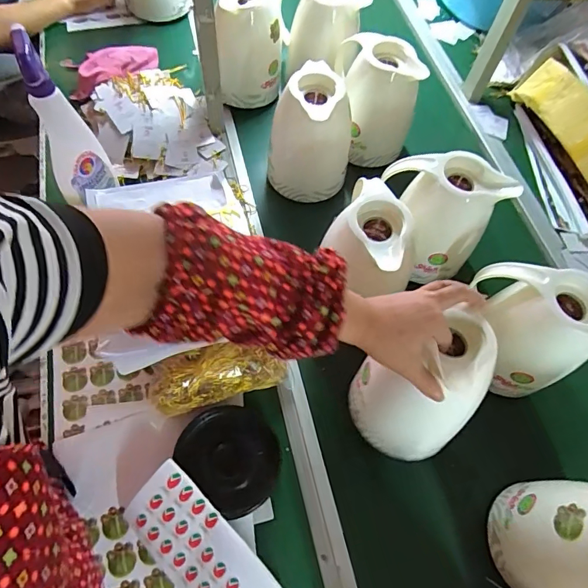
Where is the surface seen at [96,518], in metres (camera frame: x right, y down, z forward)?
(-0.251, 0.286, 0.552)

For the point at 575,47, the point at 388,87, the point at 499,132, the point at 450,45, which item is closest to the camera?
the point at 388,87

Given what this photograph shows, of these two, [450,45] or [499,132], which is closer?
[499,132]

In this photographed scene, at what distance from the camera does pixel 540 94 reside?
794 millimetres

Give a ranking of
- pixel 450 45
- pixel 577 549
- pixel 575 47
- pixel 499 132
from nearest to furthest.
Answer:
pixel 577 549 → pixel 575 47 → pixel 499 132 → pixel 450 45

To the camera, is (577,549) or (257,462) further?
(257,462)

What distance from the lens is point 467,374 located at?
473mm

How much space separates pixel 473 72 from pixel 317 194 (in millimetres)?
443

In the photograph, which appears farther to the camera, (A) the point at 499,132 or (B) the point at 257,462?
(A) the point at 499,132

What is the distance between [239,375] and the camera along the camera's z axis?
58.9 cm

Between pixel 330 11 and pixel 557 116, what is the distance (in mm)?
438

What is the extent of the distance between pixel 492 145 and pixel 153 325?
821 mm

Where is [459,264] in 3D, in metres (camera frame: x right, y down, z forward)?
(0.256, -0.046, 0.673)

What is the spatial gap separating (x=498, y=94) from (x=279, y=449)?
0.875m

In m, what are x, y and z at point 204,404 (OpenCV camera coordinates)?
(-0.123, 0.151, 0.593)

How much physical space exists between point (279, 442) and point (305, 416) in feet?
0.172

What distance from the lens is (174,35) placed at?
817 millimetres

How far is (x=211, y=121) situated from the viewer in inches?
30.92

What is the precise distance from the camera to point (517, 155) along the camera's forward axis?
0.892 meters

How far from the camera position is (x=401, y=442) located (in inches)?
21.58

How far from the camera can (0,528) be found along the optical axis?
0.756 ft

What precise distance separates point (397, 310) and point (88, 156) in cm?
48.9

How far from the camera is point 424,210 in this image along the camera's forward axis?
0.626 meters
